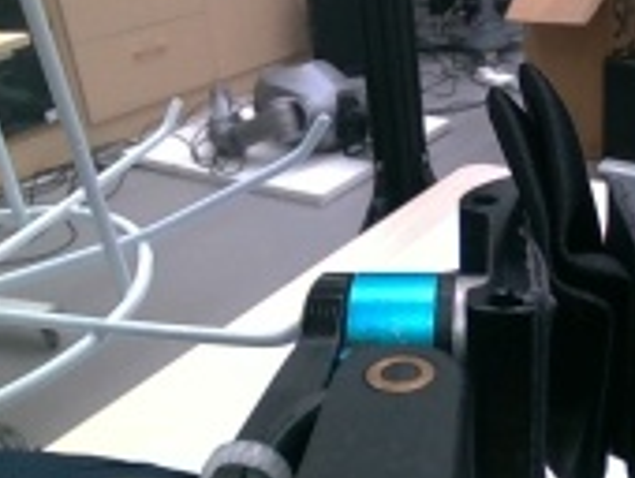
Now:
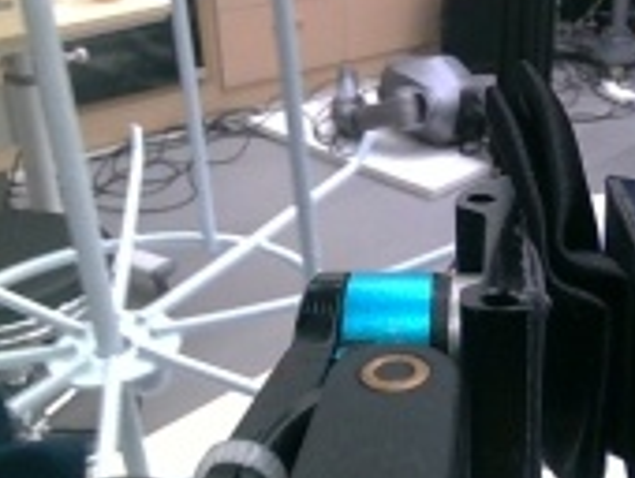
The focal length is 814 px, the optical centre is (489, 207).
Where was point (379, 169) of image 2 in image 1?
[266, 184]
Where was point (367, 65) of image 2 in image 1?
[240, 81]
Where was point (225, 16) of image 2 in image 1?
[81, 49]
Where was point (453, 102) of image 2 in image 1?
[331, 107]
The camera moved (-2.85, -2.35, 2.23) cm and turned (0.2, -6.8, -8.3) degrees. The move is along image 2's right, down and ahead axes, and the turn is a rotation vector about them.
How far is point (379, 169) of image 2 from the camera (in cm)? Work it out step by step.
In image 1: (266, 184)
Lens distortion: small
Without the rotation = (266, 184) rotated by (-0.2, 6.8, 8.3) degrees = (372, 163)
Parallax in x = 372 - 379 = -7 px, too small to triangulate
Depth by eye: about 238.7 cm
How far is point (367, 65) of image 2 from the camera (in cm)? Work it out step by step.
In image 1: (240, 81)
Lens distortion: small
Without the rotation = (240, 81) rotated by (-0.2, 6.8, 8.3) degrees = (362, 60)
Parallax in x = 362 - 367 = -5 px, too small to triangulate
Depth by eye: about 324.0 cm
